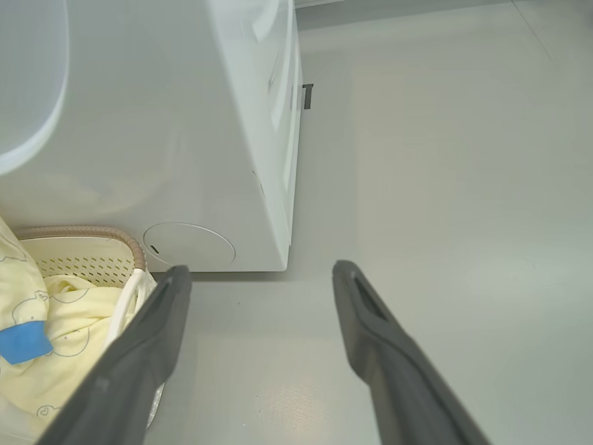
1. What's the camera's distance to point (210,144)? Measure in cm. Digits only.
29.8
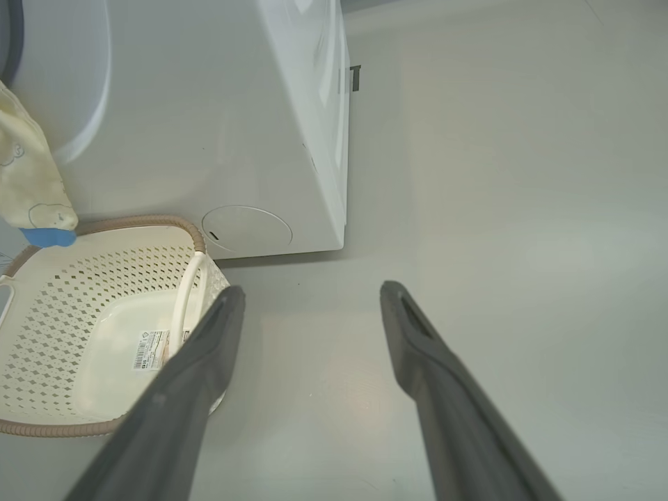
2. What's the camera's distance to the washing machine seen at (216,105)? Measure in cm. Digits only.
27.9
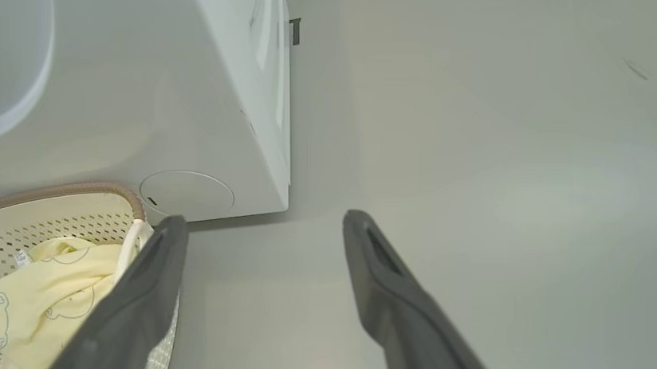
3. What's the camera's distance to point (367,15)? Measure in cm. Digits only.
77.0
